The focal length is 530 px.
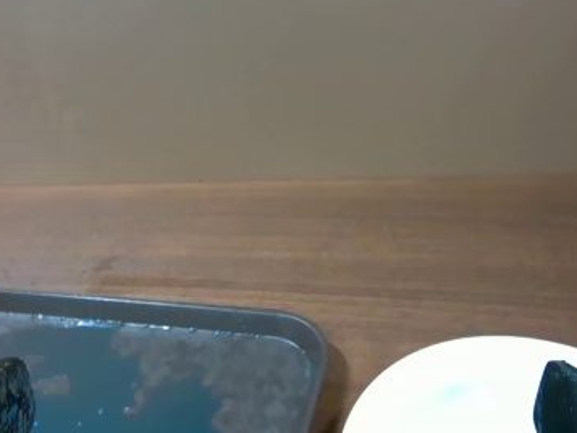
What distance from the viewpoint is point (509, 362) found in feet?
1.015

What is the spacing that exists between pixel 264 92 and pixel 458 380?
39.3 cm

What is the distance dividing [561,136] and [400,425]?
0.398 m

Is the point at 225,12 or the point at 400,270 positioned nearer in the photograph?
the point at 400,270

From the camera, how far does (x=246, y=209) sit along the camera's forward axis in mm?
587

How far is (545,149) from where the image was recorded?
562mm

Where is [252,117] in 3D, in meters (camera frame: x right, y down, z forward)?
(-0.042, -0.117, 0.614)

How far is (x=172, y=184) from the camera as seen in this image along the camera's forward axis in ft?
2.216

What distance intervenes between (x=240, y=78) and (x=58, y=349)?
343mm

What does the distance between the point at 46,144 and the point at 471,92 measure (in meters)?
0.538

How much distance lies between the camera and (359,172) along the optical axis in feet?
2.035

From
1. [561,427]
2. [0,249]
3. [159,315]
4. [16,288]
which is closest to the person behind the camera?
[561,427]

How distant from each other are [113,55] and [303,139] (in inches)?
9.68

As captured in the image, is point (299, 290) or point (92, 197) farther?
point (92, 197)

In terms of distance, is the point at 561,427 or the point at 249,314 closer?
the point at 561,427

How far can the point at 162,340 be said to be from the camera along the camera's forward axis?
40.0cm

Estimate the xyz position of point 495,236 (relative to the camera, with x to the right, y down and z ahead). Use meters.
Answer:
(0.188, 0.018, 0.478)

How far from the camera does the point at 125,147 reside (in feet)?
2.199

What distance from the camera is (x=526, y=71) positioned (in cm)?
52.7

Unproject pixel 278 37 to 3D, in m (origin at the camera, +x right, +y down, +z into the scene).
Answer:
(-0.011, -0.194, 0.561)

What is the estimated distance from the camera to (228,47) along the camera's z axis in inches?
22.77

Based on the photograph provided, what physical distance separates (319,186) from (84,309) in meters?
0.294

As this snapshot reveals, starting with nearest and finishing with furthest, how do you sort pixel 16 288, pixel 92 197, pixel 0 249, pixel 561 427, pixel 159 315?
1. pixel 561 427
2. pixel 159 315
3. pixel 16 288
4. pixel 0 249
5. pixel 92 197
